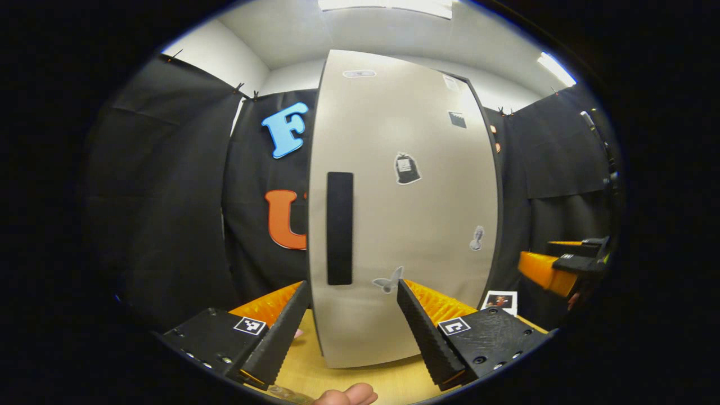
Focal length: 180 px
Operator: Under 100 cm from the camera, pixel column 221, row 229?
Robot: Yes.
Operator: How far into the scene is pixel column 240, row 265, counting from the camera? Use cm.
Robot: 68.8 cm.
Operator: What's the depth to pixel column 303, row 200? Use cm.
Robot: 72.7 cm.
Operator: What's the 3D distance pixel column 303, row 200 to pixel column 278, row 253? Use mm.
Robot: 289 mm.
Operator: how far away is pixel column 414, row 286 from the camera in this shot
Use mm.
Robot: 131 mm.
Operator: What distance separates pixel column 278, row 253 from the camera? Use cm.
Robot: 69.3 cm.
